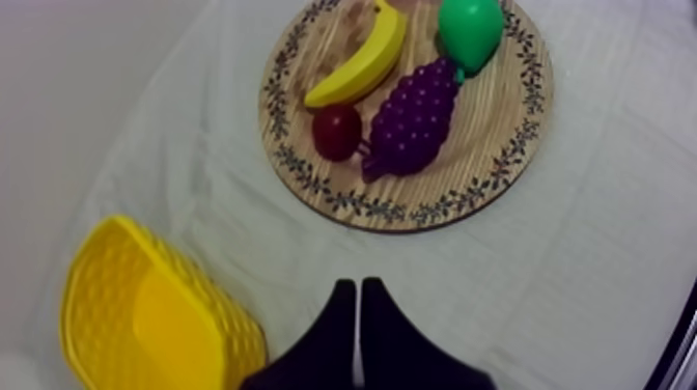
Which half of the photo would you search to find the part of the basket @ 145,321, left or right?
Left.

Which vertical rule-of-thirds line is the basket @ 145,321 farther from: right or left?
Right.

